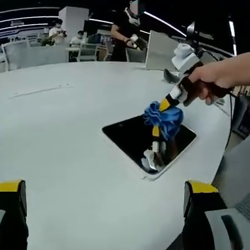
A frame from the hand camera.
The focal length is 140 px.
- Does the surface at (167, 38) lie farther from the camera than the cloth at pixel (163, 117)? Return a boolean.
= True
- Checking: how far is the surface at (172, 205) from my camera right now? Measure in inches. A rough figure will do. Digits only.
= 8
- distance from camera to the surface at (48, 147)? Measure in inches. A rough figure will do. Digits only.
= 10
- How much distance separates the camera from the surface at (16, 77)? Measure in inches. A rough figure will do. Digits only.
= 26
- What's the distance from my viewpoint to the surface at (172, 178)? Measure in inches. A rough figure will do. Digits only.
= 10
